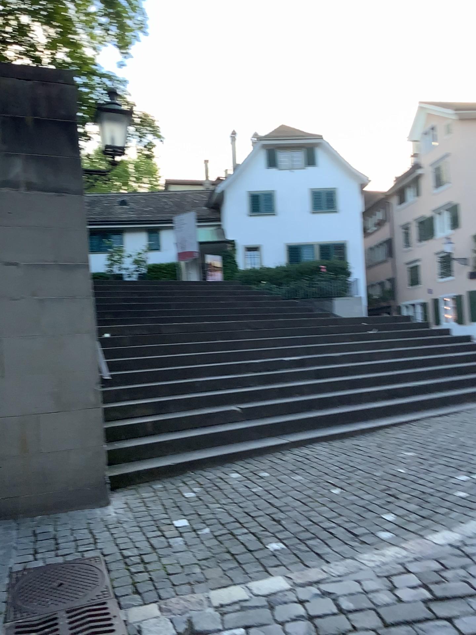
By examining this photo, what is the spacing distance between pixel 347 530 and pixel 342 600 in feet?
2.87

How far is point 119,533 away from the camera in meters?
3.48

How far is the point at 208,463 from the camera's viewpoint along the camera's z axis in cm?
478

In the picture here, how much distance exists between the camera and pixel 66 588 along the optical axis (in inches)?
109

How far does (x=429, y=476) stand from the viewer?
4.18m

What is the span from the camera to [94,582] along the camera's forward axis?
9.27 feet

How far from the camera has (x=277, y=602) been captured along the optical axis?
2574mm

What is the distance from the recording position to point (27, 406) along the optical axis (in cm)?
398

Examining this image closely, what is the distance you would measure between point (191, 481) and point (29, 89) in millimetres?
3437

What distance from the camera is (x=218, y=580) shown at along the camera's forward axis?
2826mm

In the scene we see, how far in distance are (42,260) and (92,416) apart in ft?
4.21

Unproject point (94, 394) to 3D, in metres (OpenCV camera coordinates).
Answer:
(-1.13, 0.66, 4.15)

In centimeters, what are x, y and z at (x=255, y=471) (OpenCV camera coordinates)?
(16, 139, 457)

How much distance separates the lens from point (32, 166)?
4.16m

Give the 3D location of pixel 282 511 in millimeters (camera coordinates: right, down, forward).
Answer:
(326, 1430, 3760)

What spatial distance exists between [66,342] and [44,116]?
1.82m

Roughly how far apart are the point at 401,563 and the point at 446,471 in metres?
1.53
